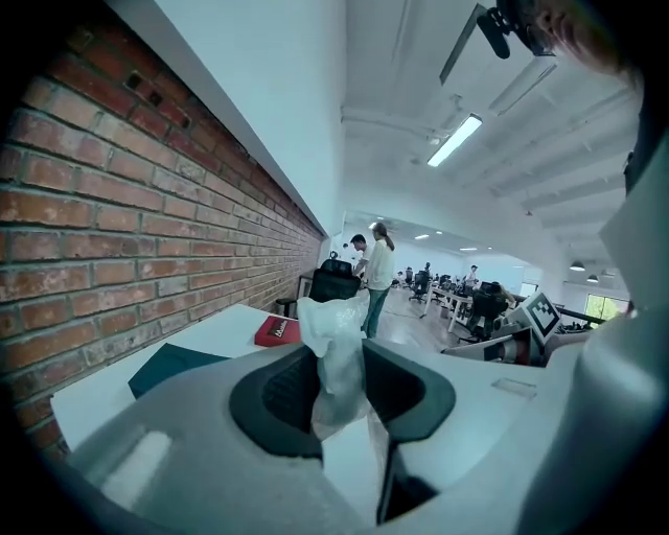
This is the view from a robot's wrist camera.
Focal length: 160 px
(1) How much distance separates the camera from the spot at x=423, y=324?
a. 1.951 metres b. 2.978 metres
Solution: b. 2.978 metres
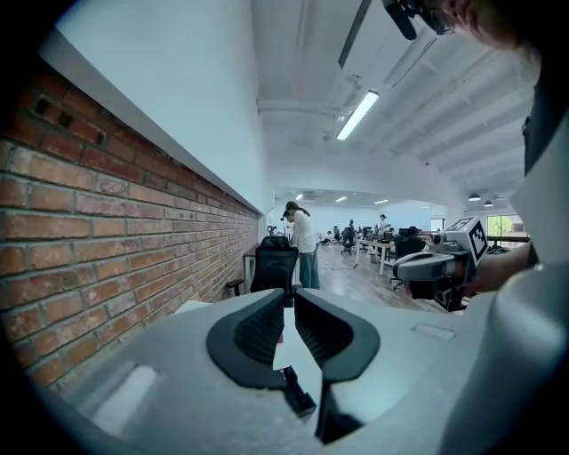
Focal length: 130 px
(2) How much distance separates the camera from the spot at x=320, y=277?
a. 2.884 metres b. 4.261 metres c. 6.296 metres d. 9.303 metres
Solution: a. 2.884 metres
